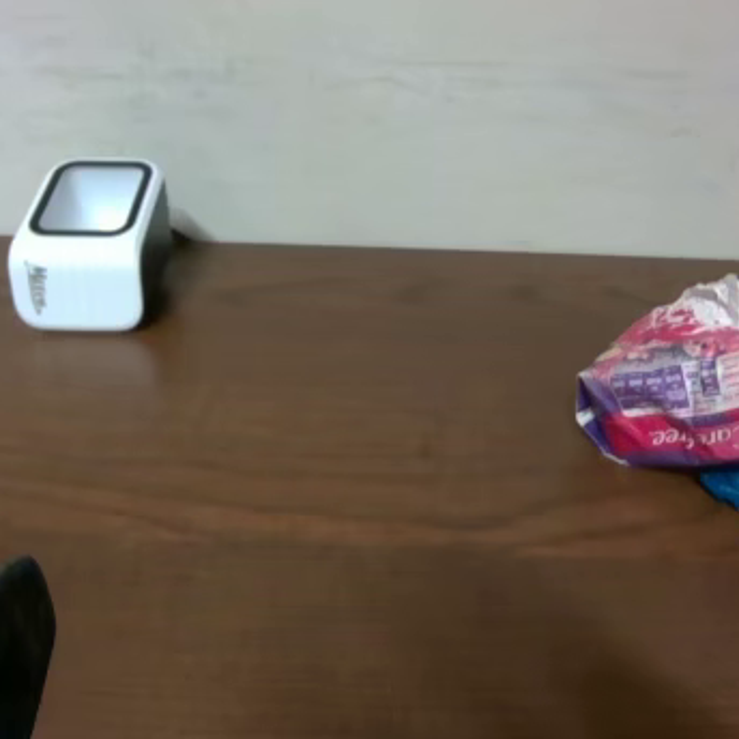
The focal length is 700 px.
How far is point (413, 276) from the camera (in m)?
0.57
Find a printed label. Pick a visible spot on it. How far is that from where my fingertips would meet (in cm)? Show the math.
Where the fingertips would meet: at (383, 605), depth ~ 9.5 cm
Printed label: at (694, 387), depth ~ 32.7 cm
Ahead = object depth - fingertip depth = 32.7 - 9.5 = 23.2 cm
Right of the fingertips ~ 14.6 cm
Down from the fingertips ~ -1.7 cm
Distance = sqrt(ahead**2 + right**2 + down**2) = sqrt(23.2**2 + 14.6**2 + (-1.7)**2) = 27.5 cm
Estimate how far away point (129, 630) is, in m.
0.28
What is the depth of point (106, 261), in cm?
45.3
